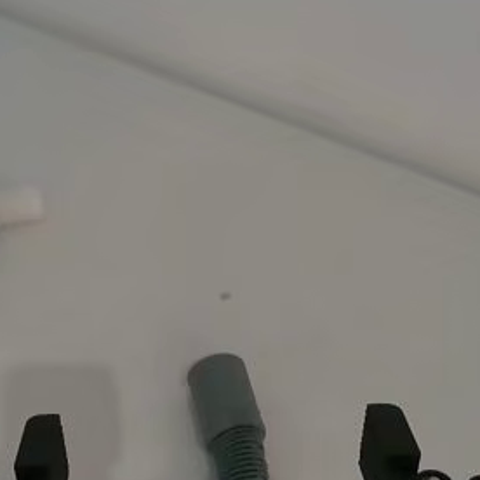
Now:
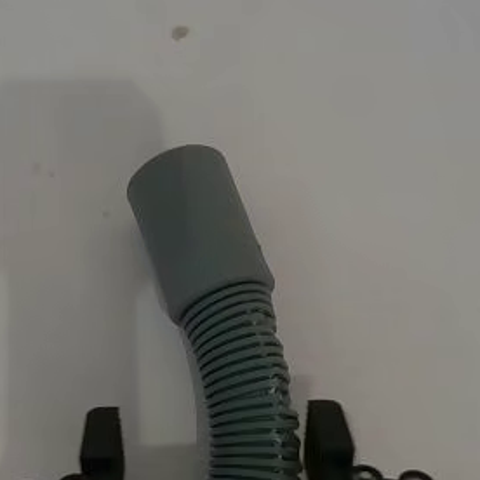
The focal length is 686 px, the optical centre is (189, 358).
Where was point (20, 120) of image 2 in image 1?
[149, 358]
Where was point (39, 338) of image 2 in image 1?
[146, 472]
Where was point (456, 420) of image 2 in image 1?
out of view
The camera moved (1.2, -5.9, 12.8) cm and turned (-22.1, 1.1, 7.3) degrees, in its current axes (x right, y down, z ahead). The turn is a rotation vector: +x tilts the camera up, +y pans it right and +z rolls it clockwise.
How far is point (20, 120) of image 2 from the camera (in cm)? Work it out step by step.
Match in image 1: (149, 358)
Lens distortion: small
With the camera's turn undone = (149, 358) rotated by (22.1, -1.1, -7.3) degrees = (114, 87)
Shift in x = 114 - 20 = 94 px
Pixels from centre = 114 - 189 = -75 px
Depth = (focal length * move right - pixels from centre * move ahead) / shift = (686 * 1.2 - (-75) * 12.8) / 94 = (823.2 - (-960)) / 94 = 1783.2 / 94 = 19.0 cm
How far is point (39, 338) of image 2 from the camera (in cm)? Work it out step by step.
Match in image 1: (146, 472)
Lens distortion: small
With the camera's turn undone = (146, 472) rotated by (22.1, -1.1, -7.3) degrees = (130, 210)
Shift in y = 210 - 338 = -128 px
Pixels from centre = 210 - 358 = -148 px
Depth = (focal length * move down - pixels from centre * move ahead) / shift = (686 * (-5.9) - (-148) * 12.8) / (-128) = (-4047.4 - (-1894.4)) / (-128) = -2153 / (-128) = 16.8 cm
